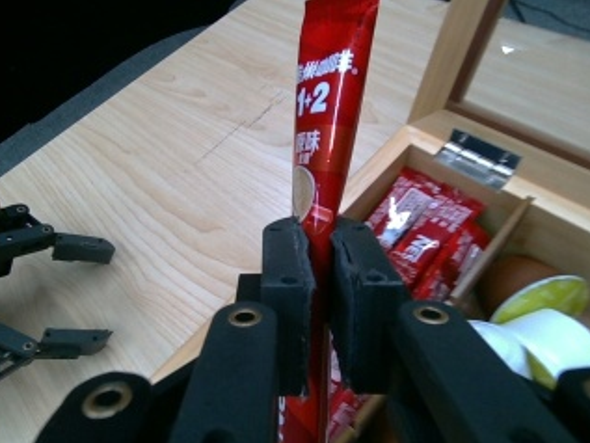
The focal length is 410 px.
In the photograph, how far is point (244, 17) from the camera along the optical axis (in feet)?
1.52

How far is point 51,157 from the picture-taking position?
0.38m

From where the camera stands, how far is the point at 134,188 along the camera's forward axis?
0.34 meters

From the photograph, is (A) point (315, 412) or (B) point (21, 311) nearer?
(A) point (315, 412)

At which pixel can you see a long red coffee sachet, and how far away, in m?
(332, 110), 0.089 m

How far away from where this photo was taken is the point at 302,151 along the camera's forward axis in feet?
0.31

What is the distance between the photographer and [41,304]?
0.965 ft

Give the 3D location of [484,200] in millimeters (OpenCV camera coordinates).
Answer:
(102, -11, 220)

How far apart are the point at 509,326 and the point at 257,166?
0.22m

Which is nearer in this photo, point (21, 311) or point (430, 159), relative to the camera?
point (430, 159)

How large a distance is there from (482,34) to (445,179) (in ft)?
0.25

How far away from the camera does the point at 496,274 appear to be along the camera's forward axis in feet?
0.71

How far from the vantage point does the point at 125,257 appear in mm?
307

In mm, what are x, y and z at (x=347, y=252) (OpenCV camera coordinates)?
(11, 7, 87)

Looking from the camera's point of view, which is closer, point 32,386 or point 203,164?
point 32,386

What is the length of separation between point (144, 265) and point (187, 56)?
0.26 metres

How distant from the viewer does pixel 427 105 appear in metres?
0.23

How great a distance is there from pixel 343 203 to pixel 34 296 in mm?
248
